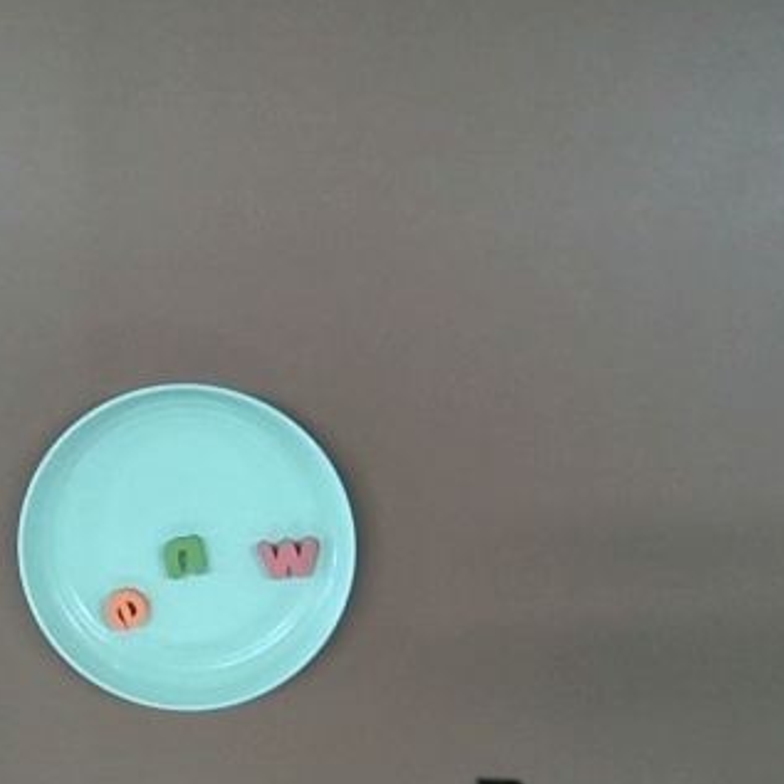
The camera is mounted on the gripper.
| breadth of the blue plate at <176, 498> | 19.8 centimeters |
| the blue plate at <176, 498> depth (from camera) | 57.7 centimeters |
